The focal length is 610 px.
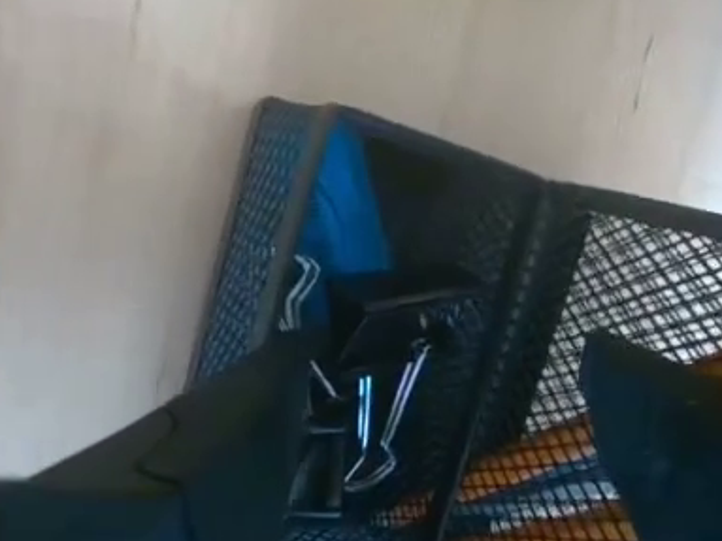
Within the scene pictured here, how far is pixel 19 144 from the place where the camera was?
0.412 feet

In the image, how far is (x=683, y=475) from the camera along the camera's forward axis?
0.246ft

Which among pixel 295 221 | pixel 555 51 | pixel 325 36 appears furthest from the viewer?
pixel 555 51

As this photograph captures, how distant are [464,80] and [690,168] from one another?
3.88 inches

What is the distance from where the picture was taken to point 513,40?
0.556 feet

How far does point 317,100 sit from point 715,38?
5.72 inches

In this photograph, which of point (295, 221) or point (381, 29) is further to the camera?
point (381, 29)

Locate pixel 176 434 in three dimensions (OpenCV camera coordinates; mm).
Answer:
(-20, 18, 68)

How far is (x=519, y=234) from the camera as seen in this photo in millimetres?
178

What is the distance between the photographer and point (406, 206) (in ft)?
0.523

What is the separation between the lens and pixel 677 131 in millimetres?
202

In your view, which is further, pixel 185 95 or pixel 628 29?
pixel 628 29

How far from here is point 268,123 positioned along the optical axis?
143 millimetres

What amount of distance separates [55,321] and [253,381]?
0.250ft

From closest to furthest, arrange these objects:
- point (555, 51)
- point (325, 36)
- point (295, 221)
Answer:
point (295, 221), point (325, 36), point (555, 51)

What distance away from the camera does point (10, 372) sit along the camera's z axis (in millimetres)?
136

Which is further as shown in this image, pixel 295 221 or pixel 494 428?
pixel 494 428

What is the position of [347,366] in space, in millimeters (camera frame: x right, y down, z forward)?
(-3, 24, 151)

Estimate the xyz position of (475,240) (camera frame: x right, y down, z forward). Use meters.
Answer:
(0.033, -0.009, 0.172)

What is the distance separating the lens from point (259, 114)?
145mm

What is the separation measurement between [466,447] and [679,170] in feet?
0.396

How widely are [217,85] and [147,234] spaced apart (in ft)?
0.122

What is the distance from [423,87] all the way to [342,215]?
0.047 metres
